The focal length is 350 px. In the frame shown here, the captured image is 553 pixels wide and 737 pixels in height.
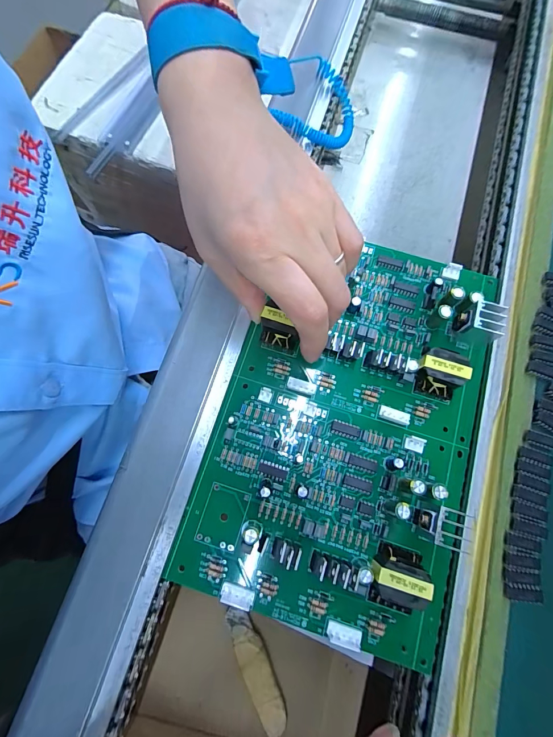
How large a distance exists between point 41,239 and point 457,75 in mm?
567

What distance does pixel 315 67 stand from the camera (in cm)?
29.3

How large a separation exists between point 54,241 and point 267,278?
0.112 m

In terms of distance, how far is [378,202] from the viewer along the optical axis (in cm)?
40.2

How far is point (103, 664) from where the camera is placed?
0.187m

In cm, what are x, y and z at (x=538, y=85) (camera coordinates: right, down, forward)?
(23.2, -25.1, 30.7)

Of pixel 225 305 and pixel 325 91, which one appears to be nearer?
pixel 225 305

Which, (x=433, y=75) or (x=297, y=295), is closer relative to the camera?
(x=297, y=295)

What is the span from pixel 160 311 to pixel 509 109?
39.9 centimetres

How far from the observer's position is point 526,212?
267mm

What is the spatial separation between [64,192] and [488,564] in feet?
1.010

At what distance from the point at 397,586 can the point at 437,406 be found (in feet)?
0.370

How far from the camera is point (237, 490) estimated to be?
0.221 m

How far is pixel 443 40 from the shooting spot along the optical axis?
1.560 feet

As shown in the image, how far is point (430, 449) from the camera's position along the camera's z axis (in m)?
0.228

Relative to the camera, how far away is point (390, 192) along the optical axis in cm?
40.5

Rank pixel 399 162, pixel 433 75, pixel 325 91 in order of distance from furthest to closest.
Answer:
pixel 433 75
pixel 399 162
pixel 325 91

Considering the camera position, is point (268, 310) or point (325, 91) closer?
point (268, 310)

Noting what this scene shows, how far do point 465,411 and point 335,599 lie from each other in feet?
0.481

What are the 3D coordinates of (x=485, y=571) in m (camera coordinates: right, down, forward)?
(0.121, 0.118, 0.200)

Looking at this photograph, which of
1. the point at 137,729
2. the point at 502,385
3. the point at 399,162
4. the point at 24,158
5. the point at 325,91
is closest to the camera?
the point at 24,158

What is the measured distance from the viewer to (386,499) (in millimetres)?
220

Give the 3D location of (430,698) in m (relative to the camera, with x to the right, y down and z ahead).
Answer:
(0.088, 0.188, 0.197)
